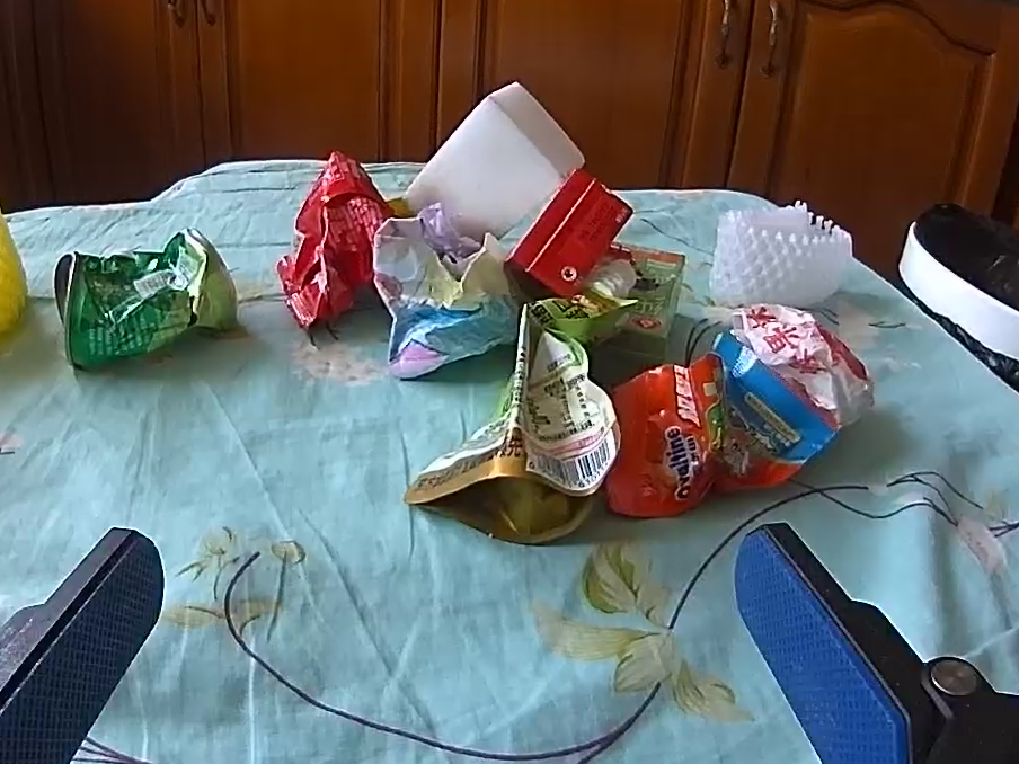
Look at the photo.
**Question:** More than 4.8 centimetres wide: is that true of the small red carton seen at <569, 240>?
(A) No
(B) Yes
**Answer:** (A)

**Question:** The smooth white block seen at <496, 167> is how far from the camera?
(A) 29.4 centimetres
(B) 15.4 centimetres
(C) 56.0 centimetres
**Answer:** (A)

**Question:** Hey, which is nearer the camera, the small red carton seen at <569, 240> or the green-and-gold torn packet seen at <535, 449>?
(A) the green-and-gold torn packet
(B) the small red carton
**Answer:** (A)

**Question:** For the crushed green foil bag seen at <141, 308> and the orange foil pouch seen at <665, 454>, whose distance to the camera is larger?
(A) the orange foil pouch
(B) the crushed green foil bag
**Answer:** (B)

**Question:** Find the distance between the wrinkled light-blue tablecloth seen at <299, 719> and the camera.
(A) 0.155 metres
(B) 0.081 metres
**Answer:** (A)

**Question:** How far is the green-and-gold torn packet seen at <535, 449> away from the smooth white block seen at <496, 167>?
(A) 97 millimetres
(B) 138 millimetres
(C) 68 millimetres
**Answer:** (B)

